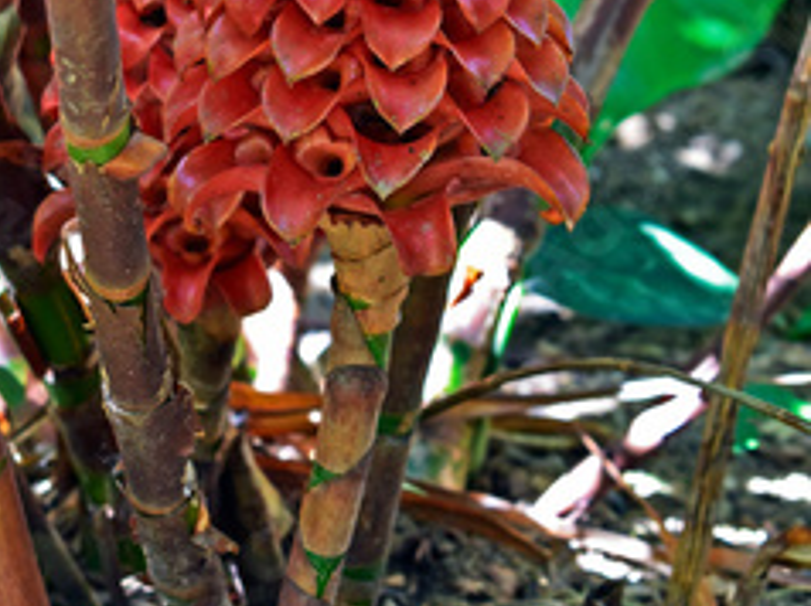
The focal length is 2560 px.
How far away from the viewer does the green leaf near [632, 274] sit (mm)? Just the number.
1054

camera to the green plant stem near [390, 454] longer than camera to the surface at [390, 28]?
yes

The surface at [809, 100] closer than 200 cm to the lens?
yes

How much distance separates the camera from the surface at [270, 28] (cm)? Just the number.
67.7

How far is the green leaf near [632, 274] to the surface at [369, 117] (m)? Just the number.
0.400

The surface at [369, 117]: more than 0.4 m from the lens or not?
yes

